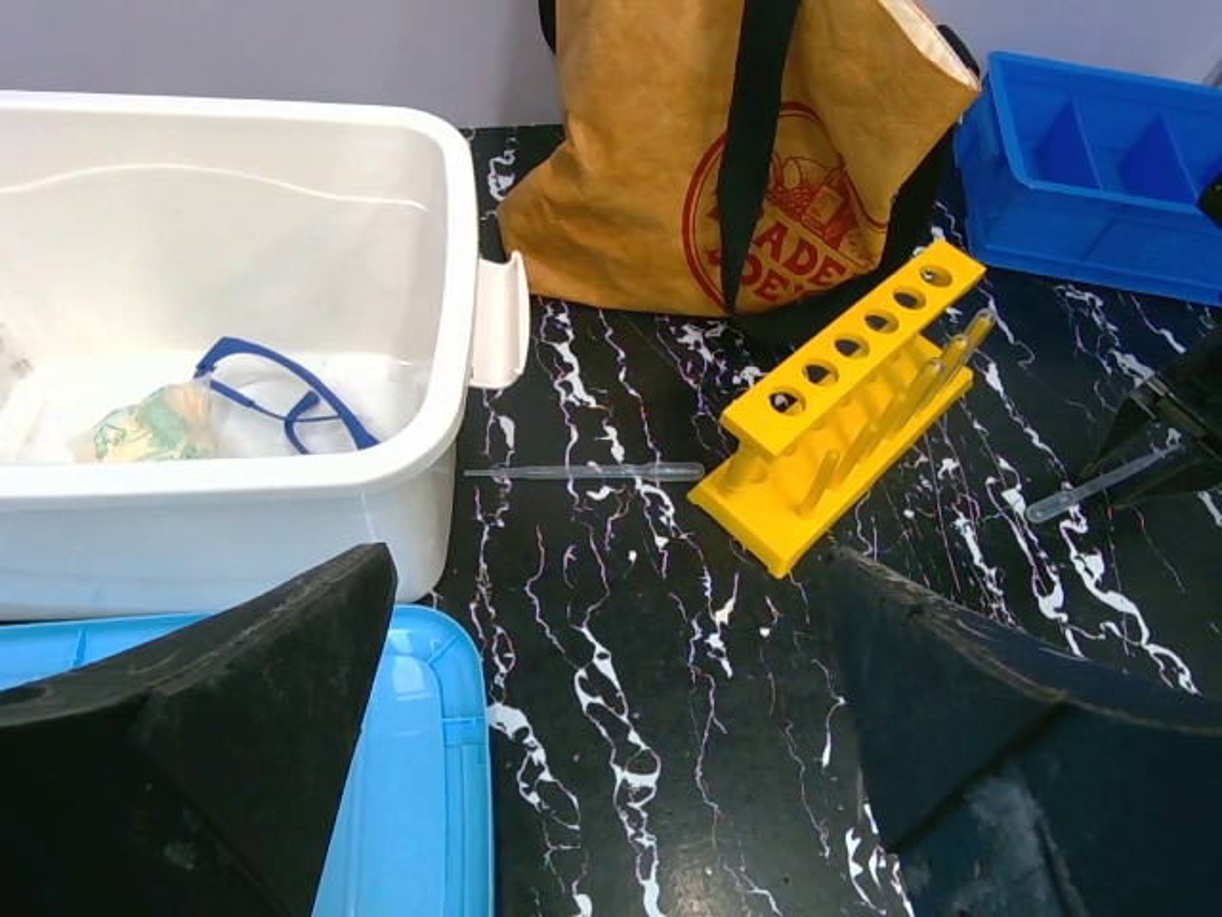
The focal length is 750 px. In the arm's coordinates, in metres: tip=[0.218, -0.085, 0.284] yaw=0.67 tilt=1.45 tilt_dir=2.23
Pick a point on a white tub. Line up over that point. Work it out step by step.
White tub: at (172, 224)
Spot straight below the gripper: (562, 799)
Gap right in the picture ≈ -0.239 m
Gap up in the picture ≈ 0.277 m
Picture right, in the arm's axes = (cos(yaw), sin(yaw)) = (cos(0.67), sin(0.67)) = (0.784, 0.621)
Picture up, in the arm's axes = (-sin(yaw), cos(yaw)) = (-0.621, 0.784)
Move = gap right × picture right + gap up × picture up = -0.239 × (0.784, 0.621) + 0.277 × (-0.621, 0.784) = (-0.359, 0.069) m
New position = tip + move = (0.218, -0.085) + (-0.359, 0.069) = (-0.141, -0.016) m
Distance to move = √((-0.359)² + 0.069²) = 0.366 m
Lined up to begin with (within 0.02 m)? 0.366 ≥ 0.02, so no
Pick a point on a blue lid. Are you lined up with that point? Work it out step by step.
Blue lid: at (409, 851)
Spot straight below the gripper: (562, 799)
Gap right in the picture ≈ -0.072 m
Gap up in the picture ≈ -0.027 m
Picture right, in the arm's axes = (cos(yaw), sin(yaw)) = (cos(0.67), sin(0.67)) = (0.784, 0.621)
Picture up, in the arm's axes = (-sin(yaw), cos(yaw)) = (-0.621, 0.784)
Move = gap right × picture right + gap up × picture up = -0.072 × (0.784, 0.621) + (-0.027) × (-0.621, 0.784) = (-0.040, -0.066) m
New position = tip + move = (0.218, -0.085) + (-0.040, -0.066) = (0.178, -0.151) m
Distance to move = √((-0.040)² + (-0.066)²) = 0.077 m
Lined up (within 0.02 m)? 0.077 ≥ 0.02, so no
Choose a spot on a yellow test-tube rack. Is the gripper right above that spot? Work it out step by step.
Yellow test-tube rack: at (842, 373)
Spot straight below the gripper: (562, 799)
Gap right in the picture ≈ 0.150 m
Gap up in the picture ≈ 0.218 m
Picture right, in the arm's axes = (cos(yaw), sin(yaw)) = (cos(0.67), sin(0.67)) = (0.784, 0.621)
Picture up, in the arm's axes = (-sin(yaw), cos(yaw)) = (-0.621, 0.784)
Move = gap right × picture right + gap up × picture up = 0.150 × (0.784, 0.621) + 0.218 × (-0.621, 0.784) = (-0.018, 0.264) m
New position = tip + move = (0.218, -0.085) + (-0.018, 0.264) = (0.200, 0.179) m
Distance to move = √((-0.018)² + 0.264²) = 0.265 m
Lined up (within 0.02 m)? 0.265 ≥ 0.02, so no
